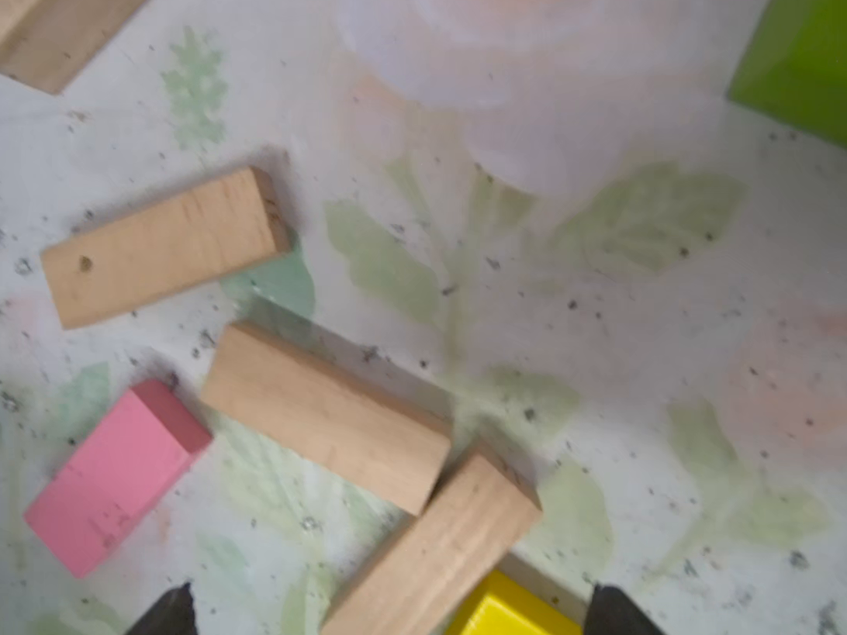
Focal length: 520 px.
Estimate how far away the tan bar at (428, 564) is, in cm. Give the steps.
Physical size ≈ 2.8 cm
Endpoints: (393, 532), (466, 599)
Size in the image = √((466 - 393)² + (599 - 532)²) = 99 px
Depth = focal length · physical size / size in the image = 520 · 2.8 / 99 = 14.7 cm
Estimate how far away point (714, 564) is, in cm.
15.7
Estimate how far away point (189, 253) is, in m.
0.157
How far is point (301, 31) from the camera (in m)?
0.160
